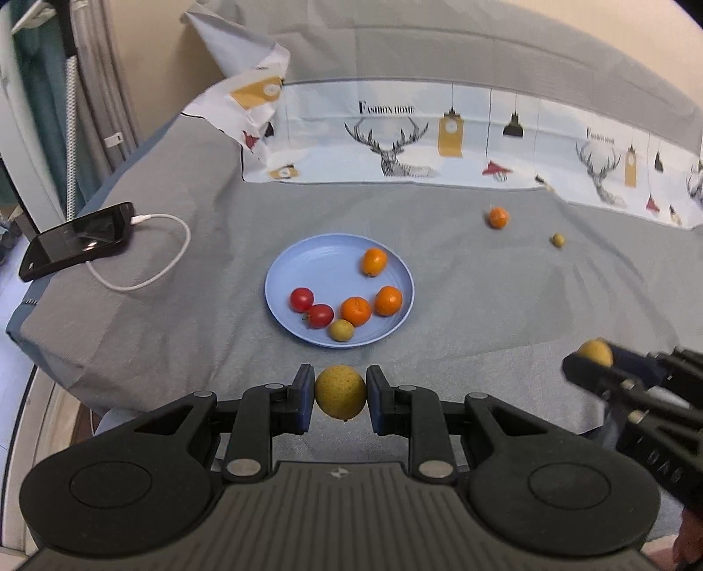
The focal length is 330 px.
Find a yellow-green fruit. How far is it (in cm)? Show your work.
Position in the image: (340, 387)
Endpoints: (340, 365), (340, 419)
Apparent size = 419 − 365 = 54 px
Real size ≈ 2.2 cm
Distance = focal length × real size ÷ apparent size = 330 × 2.2 ÷ 54 = 13.4 cm
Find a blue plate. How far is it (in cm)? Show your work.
Position in the image: (323, 264)
Endpoints: (265, 291), (414, 291)
Apparent size = 414 − 265 = 149 px
Real size ≈ 19.7 cm
Distance = focal length × real size ÷ apparent size = 330 × 19.7 ÷ 149 = 43.6 cm
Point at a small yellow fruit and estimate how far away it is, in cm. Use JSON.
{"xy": [340, 330], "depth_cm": 38.7}
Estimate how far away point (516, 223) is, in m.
0.56
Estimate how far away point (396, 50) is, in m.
0.56
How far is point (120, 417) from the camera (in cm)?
25.8
